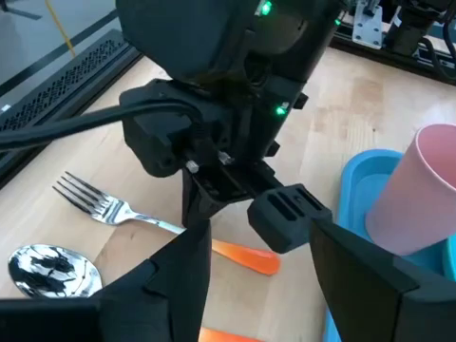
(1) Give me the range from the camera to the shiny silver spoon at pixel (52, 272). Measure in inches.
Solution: 8.5 inches
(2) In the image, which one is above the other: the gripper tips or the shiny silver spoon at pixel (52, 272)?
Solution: the gripper tips
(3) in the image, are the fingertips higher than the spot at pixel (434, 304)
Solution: yes
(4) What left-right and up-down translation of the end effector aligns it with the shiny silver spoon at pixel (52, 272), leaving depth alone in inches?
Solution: 5.4 inches to the left / 3.3 inches down
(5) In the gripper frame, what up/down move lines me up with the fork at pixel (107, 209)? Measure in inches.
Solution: 2.7 inches down
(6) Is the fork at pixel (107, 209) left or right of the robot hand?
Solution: left
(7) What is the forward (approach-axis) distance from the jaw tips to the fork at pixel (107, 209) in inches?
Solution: 6.0 inches
